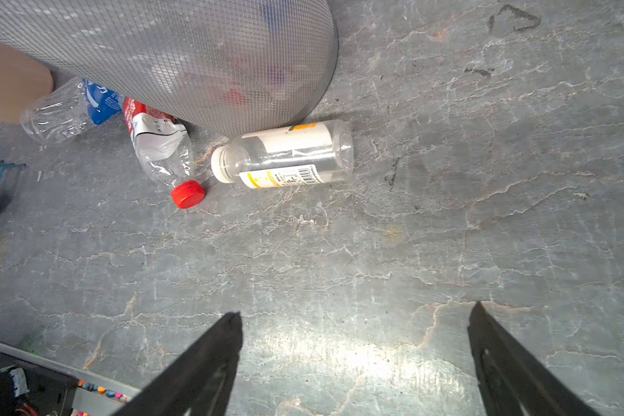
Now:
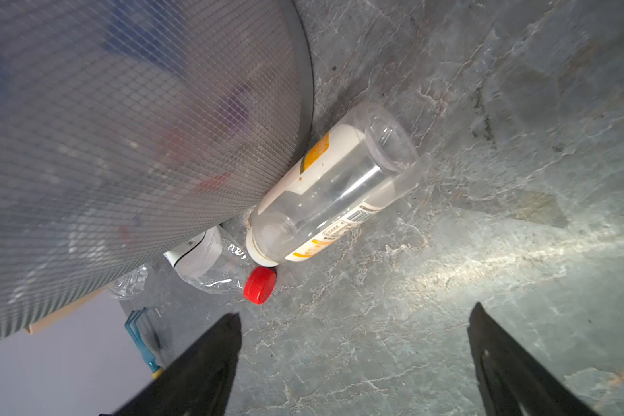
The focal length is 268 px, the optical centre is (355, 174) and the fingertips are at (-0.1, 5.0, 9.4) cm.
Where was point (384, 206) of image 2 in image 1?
[323, 180]
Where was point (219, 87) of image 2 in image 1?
[282, 58]
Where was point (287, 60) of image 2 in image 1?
[317, 76]
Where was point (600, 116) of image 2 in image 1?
[439, 202]
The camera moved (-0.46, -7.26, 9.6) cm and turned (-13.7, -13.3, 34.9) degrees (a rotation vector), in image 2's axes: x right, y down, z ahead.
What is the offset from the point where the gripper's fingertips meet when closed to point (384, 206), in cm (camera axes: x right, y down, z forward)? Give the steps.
In image 1: (323, 180)
Lens distortion: small
With the camera's turn undone = (323, 180) rotated by (13.7, 13.3, -34.9) degrees = (372, 118)
Disparity in y = 118 - 206 = -88 px
Pixels from centre = 118 - 174 = -56 px
Depth = (focal length × move down - pixels from centre × move ahead) / disparity = (268 × (-7.26) - (-56) × 9.6) / (-88) = (-1945.68 - (-537.6)) / (-88) = -1408.08 / (-88) = 16.0 cm
Right of the camera ≈ 1.7 cm
Down from the camera ≈ 1.7 cm
Offset = (right, down, depth) - fingertips = (1.7, 1.7, 16.0) - (-0.1, 5.0, 9.4) = (1.8, -3.3, 6.6) cm
Between the fingers? no
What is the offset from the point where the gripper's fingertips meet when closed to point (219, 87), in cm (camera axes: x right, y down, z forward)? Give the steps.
In image 1: (282, 58)
Lens distortion: small, but non-square pixels can throw off triangulation
Depth by eye ≈ 14.3 cm
Right of the camera ≈ -7.2 cm
Down from the camera ≈ -4.4 cm
Offset = (right, down, depth) - fingertips = (-7.2, -4.4, 14.3) - (-0.1, 5.0, 9.4) = (-7.1, -9.4, 4.9) cm
Between the fingers? no
